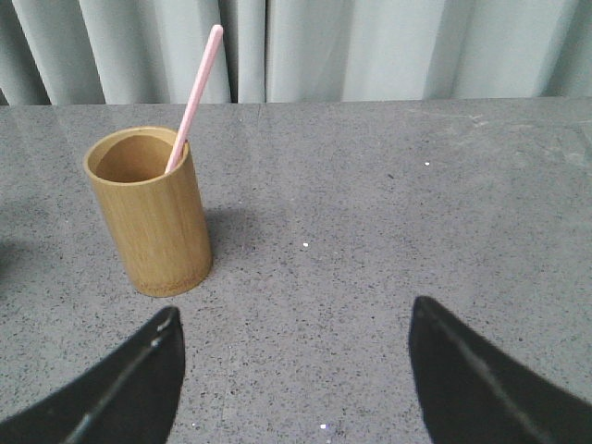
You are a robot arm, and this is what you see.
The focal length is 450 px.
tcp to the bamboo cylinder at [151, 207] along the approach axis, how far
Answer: Around 220 millimeters forward.
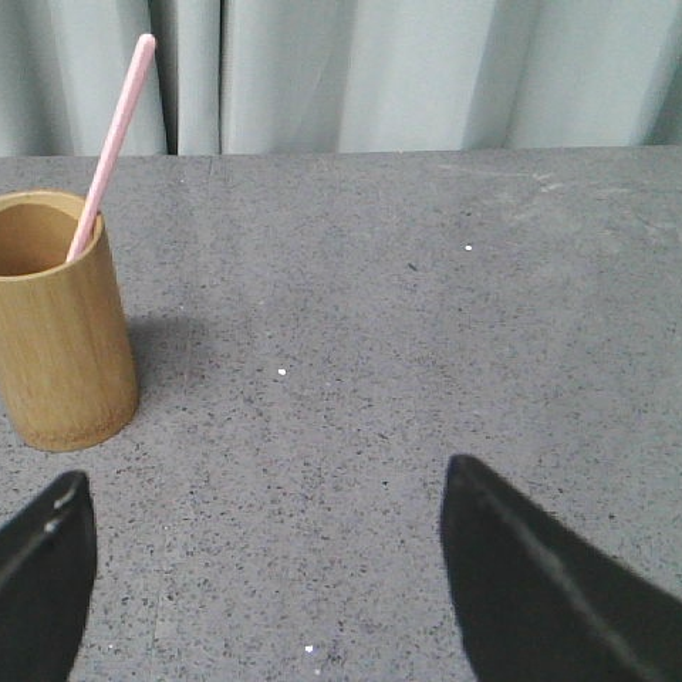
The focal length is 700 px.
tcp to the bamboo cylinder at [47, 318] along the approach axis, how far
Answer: Around 222 millimeters forward.
